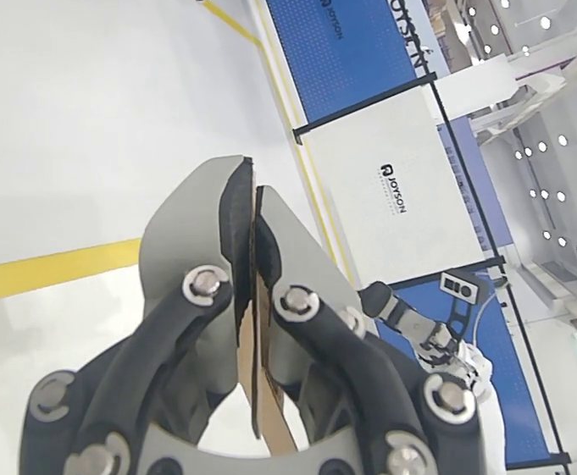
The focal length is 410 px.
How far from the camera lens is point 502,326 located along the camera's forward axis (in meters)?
3.003

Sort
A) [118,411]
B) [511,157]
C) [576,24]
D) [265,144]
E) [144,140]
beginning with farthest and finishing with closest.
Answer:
[511,157] > [576,24] > [265,144] > [144,140] > [118,411]

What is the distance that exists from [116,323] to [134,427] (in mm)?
362

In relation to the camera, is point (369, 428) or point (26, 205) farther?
point (26, 205)

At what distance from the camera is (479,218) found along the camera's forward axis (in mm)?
2980

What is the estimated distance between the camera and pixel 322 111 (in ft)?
10.889

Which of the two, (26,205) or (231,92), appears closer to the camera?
(26,205)

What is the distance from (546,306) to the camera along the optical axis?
6132 mm

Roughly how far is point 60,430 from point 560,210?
781.0 centimetres

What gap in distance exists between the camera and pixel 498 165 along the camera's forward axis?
6780mm

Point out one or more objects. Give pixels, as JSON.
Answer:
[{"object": "carton", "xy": [257, 367]}]

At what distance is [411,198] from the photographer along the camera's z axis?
3127 mm

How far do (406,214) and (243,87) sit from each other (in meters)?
1.546

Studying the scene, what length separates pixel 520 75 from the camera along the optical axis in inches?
212.21

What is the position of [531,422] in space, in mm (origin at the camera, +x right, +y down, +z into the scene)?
(1716, 1300, 3055)

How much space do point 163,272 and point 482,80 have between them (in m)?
5.862

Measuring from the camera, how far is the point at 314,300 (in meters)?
0.090

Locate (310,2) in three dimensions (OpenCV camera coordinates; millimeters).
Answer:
(195, -1974, 3238)
